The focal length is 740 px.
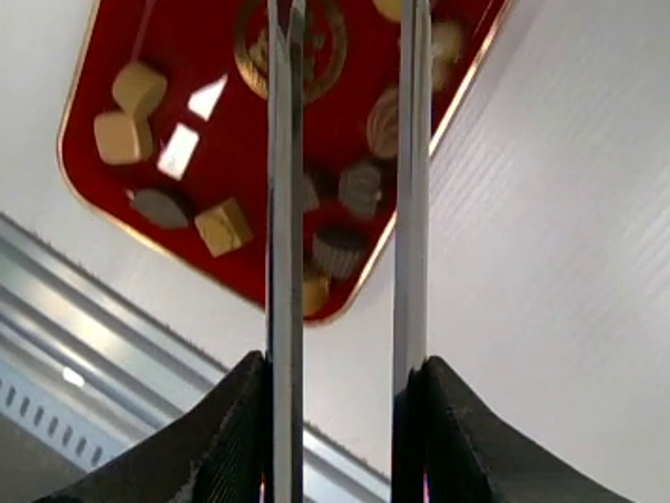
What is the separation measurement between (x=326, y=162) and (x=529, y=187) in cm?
9.4

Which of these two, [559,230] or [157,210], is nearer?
[559,230]

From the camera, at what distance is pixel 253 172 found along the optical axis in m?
0.362

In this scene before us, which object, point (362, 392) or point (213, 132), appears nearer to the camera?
point (213, 132)

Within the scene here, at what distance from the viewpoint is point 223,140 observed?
0.362 metres

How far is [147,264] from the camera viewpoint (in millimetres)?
404

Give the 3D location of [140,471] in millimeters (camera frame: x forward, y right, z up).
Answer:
(86, -23, -26)

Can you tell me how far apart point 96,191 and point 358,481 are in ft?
0.692

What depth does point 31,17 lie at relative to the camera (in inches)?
14.73

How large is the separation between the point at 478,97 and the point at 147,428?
27.6cm

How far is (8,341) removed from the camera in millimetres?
454

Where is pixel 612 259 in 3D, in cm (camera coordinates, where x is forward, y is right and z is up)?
(32.5, 12.4, -0.3)

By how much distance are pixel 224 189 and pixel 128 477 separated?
0.294 meters

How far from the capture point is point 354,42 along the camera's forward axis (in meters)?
0.325

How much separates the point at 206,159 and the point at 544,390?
7.95 inches

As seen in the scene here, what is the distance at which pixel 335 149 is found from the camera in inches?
13.58

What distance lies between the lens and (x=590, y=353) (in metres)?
0.343

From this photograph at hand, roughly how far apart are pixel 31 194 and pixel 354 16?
0.211 meters

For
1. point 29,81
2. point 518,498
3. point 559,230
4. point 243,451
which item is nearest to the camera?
point 518,498

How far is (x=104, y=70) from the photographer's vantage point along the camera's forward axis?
35.9 cm

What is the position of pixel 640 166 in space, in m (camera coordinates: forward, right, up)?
(0.308, 0.129, 0.036)

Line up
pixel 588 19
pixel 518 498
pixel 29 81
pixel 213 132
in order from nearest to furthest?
pixel 518 498 → pixel 588 19 → pixel 213 132 → pixel 29 81

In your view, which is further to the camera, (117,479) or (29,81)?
(29,81)
